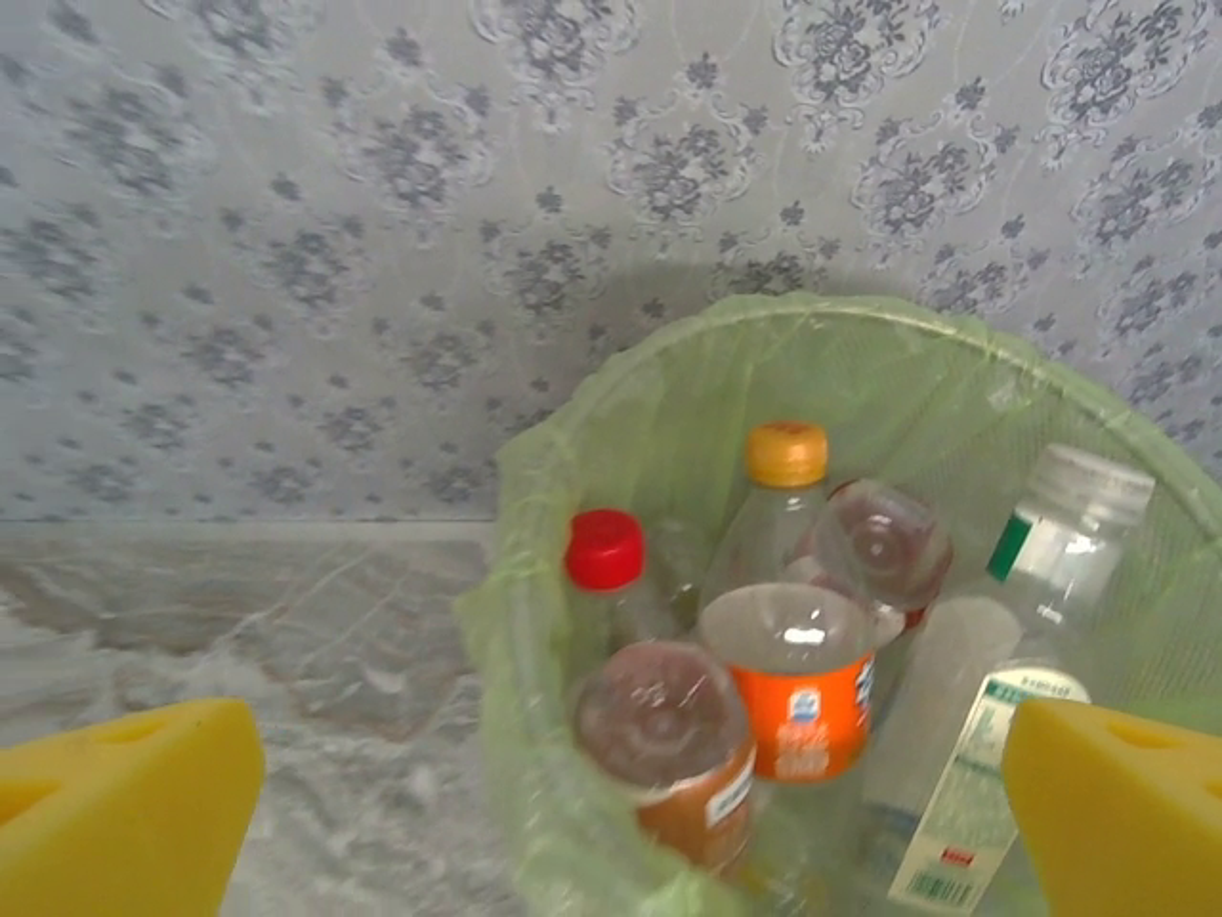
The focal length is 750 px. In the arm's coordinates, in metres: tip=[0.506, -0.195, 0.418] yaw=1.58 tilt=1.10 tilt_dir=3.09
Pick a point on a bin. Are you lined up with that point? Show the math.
Bin: pixel (940, 405)
Going straight down, the gripper lands at: (570, 881)
Gap right in the picture ≈ 0.157 m
Gap up in the picture ≈ 0.194 m
Picture right, in the arm's axes = (cos(yaw), sin(yaw)) = (cos(1.58), sin(1.58)) = (-0.009, 1.000)
Picture up, in the arm's axes = (-sin(yaw), cos(yaw)) = (-1.000, -0.009)
Move = gap right · picture right + gap up · picture up = 0.157 · (-0.009, 1.000) + 0.194 · (-1.000, -0.009) = (-0.195, 0.155) m
Goal = tip + move = (0.506, -0.195) + (-0.195, 0.155) = (0.311, -0.040) m
Distance to move = √((-0.195)² + 0.155²) = 0.249 m
Lined up (within 0.02 m)? 0.249 ≥ 0.02, so no
